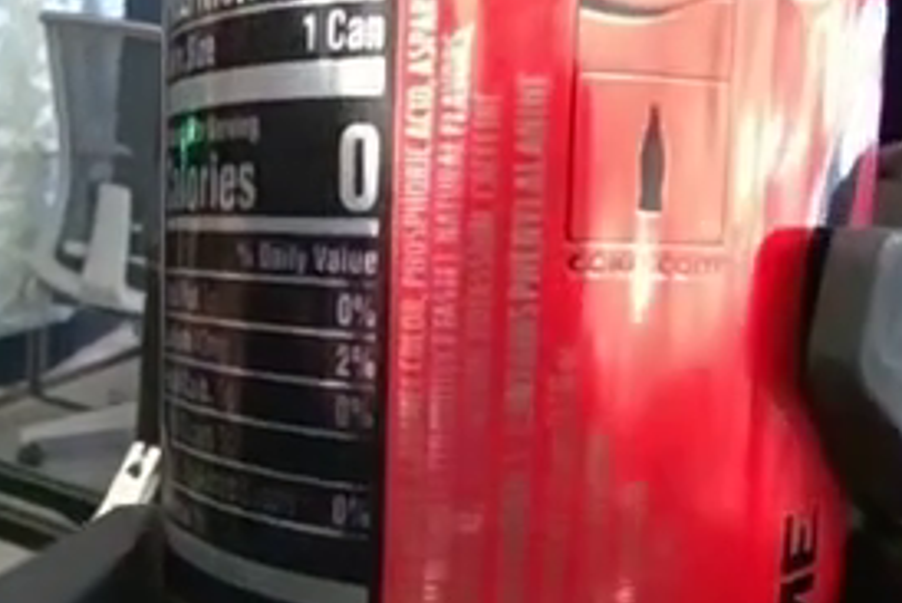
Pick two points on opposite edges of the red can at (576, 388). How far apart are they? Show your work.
Real span ≈ 5.2 cm
Edges: (166, 388), (798, 388)
Span in the image = 798 − 166 = 632 px
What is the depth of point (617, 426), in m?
0.078
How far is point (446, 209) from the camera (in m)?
0.076
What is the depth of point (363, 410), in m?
0.079
